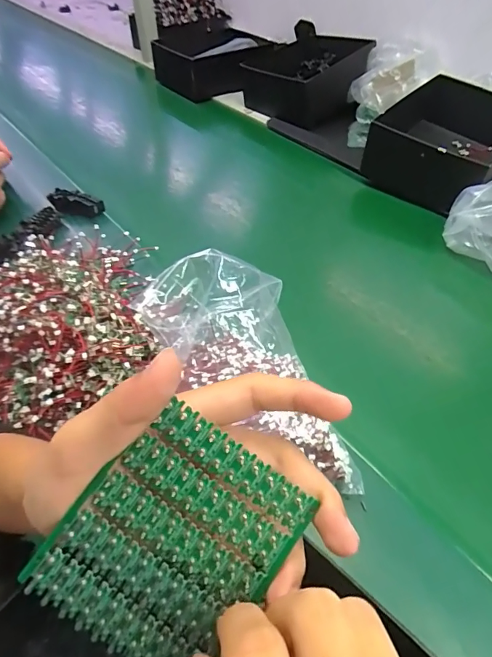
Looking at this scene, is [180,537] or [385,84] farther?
[385,84]

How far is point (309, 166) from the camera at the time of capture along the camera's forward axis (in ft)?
2.297

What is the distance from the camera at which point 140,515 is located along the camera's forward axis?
6.87 inches

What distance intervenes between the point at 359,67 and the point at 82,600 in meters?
0.953

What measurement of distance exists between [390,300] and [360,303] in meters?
0.049

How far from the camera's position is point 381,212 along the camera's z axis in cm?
62.7

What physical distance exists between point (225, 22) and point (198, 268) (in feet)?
3.670

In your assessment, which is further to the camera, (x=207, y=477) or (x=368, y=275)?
(x=368, y=275)

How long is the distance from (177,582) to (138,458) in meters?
0.051

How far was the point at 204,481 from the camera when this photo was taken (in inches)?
6.95

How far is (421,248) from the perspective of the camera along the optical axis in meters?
0.606

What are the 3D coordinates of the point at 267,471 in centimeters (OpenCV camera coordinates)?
(1.0, 5.9, 17.9)

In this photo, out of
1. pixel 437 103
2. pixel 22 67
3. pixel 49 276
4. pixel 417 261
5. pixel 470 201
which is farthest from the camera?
pixel 22 67

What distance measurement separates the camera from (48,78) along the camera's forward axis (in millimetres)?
1518

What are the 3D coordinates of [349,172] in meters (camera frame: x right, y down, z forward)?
(0.173, -0.257, 0.658)

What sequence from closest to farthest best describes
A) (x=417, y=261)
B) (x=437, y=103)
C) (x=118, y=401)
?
1. (x=118, y=401)
2. (x=417, y=261)
3. (x=437, y=103)

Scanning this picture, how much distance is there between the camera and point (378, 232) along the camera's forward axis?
0.634 m

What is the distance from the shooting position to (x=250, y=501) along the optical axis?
0.178m

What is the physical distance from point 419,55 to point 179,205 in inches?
28.43

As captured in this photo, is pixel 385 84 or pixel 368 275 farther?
pixel 385 84

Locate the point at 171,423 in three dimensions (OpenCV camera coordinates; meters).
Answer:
(-0.030, 0.039, 0.176)

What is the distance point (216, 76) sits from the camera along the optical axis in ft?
3.071

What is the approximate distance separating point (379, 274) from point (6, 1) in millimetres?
2105
